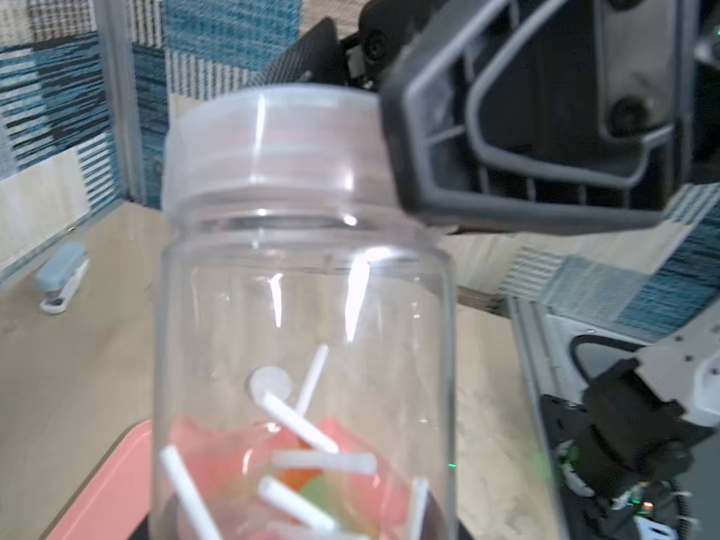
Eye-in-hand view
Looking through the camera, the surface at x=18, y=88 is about 0.46 m away.
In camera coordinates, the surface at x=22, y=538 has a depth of 0.28 m.
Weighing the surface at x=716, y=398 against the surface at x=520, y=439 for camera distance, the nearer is the surface at x=716, y=398.
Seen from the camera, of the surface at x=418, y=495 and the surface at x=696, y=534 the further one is the surface at x=696, y=534.
